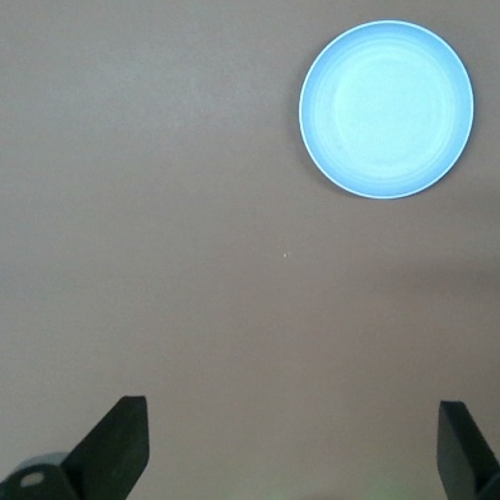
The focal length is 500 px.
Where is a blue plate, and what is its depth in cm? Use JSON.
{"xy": [387, 94], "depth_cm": 57.7}
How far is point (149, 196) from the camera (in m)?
0.630
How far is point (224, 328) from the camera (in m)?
0.664
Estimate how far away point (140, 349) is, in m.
0.678
